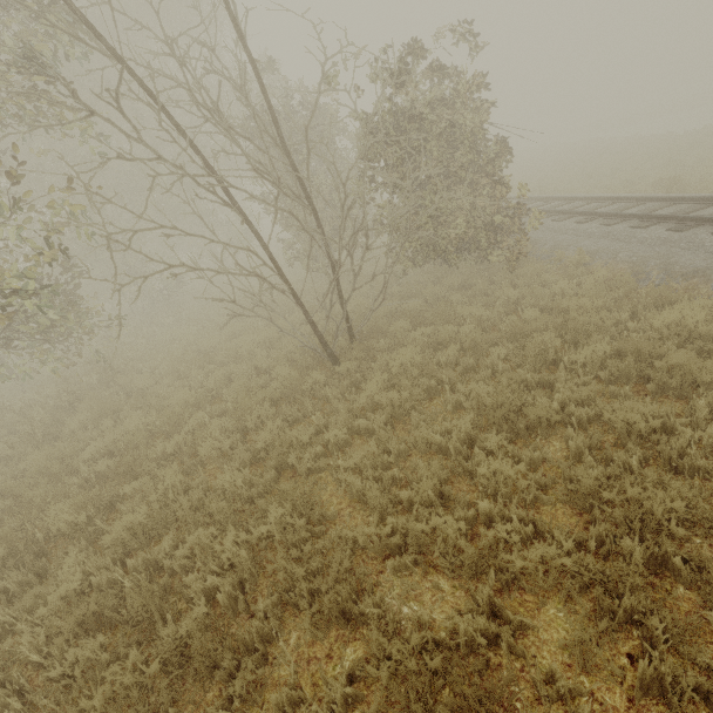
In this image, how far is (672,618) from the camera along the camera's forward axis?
3.06m

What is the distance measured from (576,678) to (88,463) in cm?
815

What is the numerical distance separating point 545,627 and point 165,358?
10811 mm

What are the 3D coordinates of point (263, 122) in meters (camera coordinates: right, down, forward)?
(-1.62, -4.08, 6.46)

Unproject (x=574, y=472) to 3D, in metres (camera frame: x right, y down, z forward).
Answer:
(2.39, 1.27, 4.15)

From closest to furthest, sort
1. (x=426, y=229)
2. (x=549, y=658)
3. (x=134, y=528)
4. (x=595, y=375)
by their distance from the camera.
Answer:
(x=549, y=658), (x=134, y=528), (x=595, y=375), (x=426, y=229)

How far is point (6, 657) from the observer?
3969 millimetres

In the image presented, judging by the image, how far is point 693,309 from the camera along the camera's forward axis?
231 inches

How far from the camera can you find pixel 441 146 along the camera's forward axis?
8.60 meters

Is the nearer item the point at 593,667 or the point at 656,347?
the point at 593,667

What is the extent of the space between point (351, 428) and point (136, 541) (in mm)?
3343

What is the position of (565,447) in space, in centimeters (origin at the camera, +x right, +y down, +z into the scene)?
(270, 117, 486)

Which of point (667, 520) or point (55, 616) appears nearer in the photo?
point (667, 520)

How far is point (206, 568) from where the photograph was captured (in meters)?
4.36

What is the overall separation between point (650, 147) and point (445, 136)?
24430 millimetres

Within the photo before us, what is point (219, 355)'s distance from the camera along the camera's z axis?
10.3 metres

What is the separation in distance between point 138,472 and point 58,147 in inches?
543

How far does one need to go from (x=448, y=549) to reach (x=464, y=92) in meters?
9.39

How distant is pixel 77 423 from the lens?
8.63 metres

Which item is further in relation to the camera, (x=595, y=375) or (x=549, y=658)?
(x=595, y=375)

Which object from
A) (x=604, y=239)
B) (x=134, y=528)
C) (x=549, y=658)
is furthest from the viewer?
(x=604, y=239)

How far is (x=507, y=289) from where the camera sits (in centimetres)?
847

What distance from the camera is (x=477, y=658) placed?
2.92 meters
